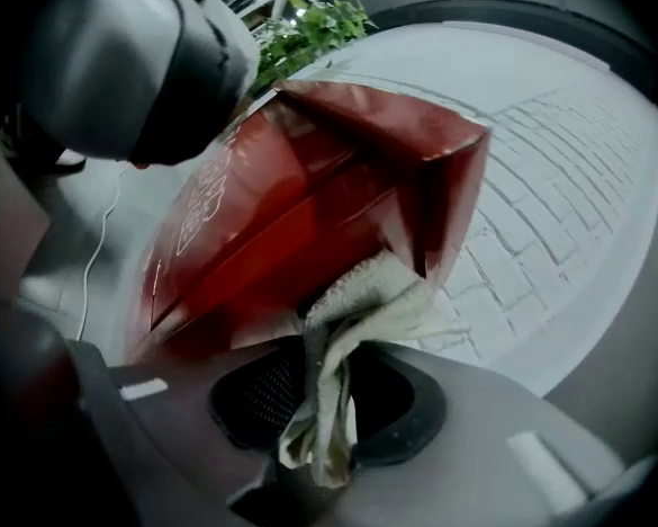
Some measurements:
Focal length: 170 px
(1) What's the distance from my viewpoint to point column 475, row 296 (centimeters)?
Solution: About 18.7 cm
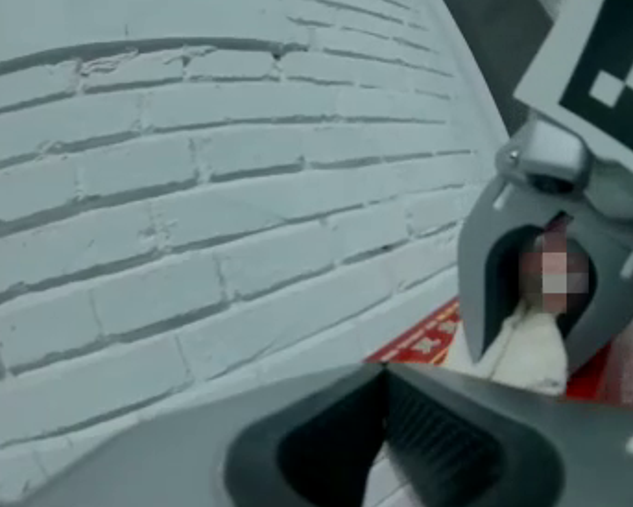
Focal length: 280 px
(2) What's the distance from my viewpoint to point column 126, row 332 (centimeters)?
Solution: About 24.2 cm
